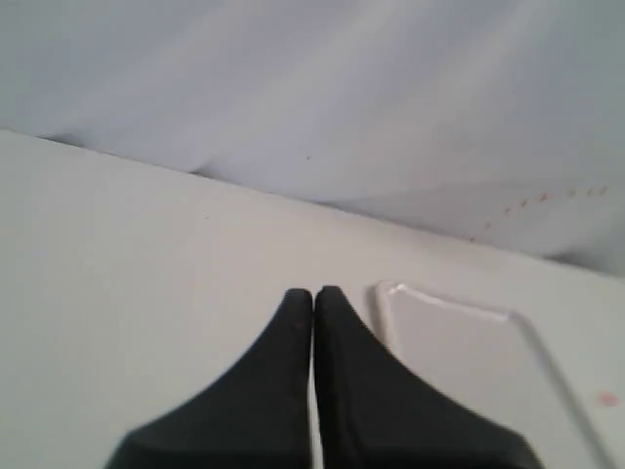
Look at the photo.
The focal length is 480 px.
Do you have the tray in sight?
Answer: Yes.
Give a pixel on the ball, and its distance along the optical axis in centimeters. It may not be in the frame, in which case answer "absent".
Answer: absent
